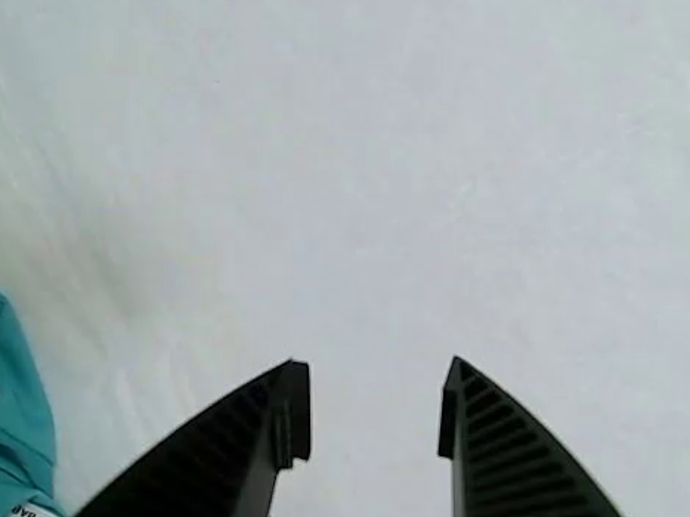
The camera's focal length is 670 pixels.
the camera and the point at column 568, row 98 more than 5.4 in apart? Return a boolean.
true
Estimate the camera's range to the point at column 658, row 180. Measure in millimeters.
235 mm
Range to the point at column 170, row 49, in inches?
9.5 in
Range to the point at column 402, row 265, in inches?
9.8 in
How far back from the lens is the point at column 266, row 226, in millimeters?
250 mm
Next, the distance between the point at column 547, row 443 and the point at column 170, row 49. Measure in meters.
0.194 m
